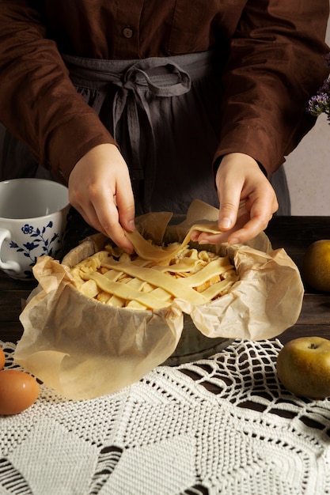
Q: What depth would a depth sensor at the camera report for the pie dough strip at (158, 281)?
A: approximately 1.42 m
Q: Does the pie dough strip at (158, 281) measure less than 0.01 m from side to side?
A: no
Q: If you measured the lattice pie crust at (154, 275) with a tape, what would you get along its longest side?
A: approximately 0.23 m
Q: Give me the range from the camera to the lattice pie crust at (154, 275).
A: approximately 1.44 m
